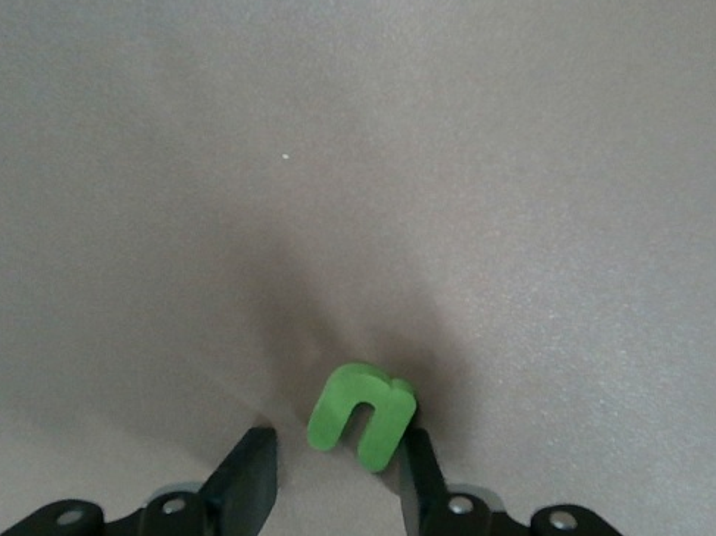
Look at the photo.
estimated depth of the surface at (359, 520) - 15.6 centimetres.
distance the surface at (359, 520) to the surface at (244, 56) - 12.5 centimetres.
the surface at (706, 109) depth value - 13.8 centimetres.
